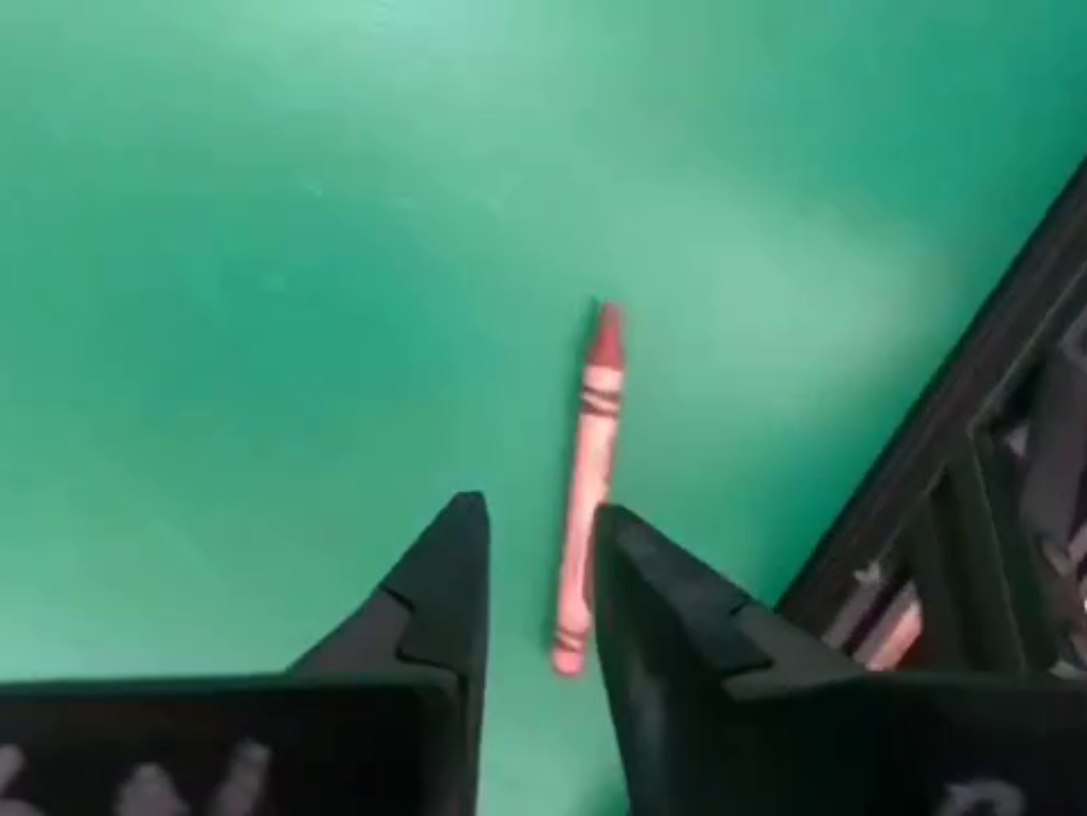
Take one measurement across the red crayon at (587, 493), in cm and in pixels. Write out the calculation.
Physical size ≈ 8.4 cm
Endpoints: (563, 674), (613, 303)
Size in the image = √((613 − 563)² + (674 − 303)²) = 374 px
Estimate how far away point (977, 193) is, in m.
0.158
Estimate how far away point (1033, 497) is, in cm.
15.1
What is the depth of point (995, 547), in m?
0.146
